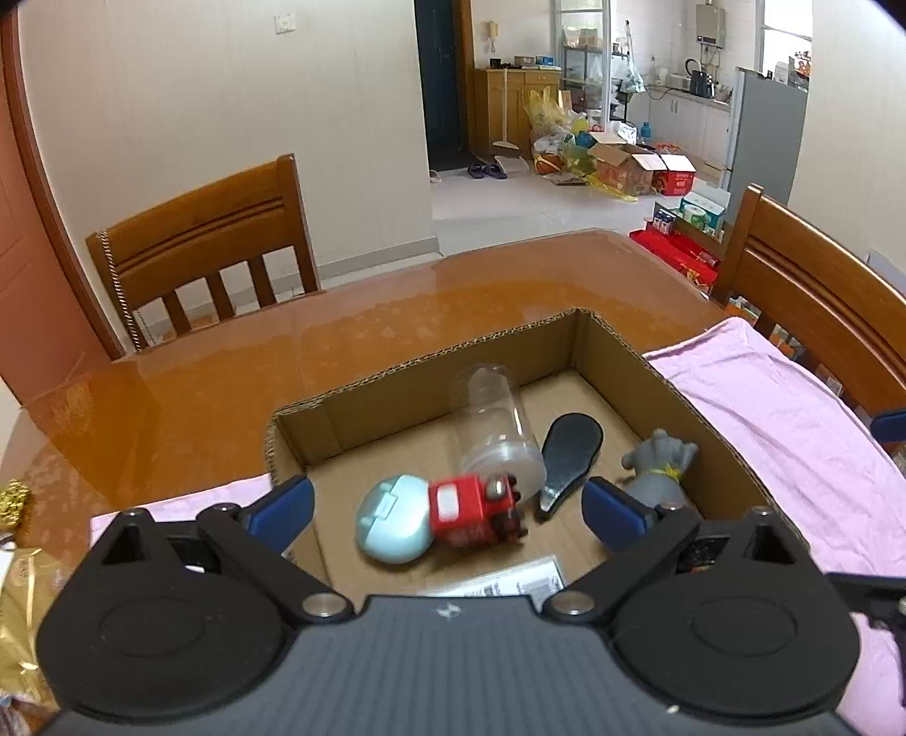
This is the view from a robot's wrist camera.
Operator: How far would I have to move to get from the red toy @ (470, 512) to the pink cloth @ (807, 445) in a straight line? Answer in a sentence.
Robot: Measured in 3D, the distance from the red toy @ (470, 512) to the pink cloth @ (807, 445) is 32.6 centimeters.
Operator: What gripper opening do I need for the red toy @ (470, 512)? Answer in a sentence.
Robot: Width-wise, the red toy @ (470, 512) comes in at 4.6 centimeters.
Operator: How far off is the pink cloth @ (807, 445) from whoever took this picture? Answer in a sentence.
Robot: Looking through the camera, the pink cloth @ (807, 445) is about 28.1 centimeters away.
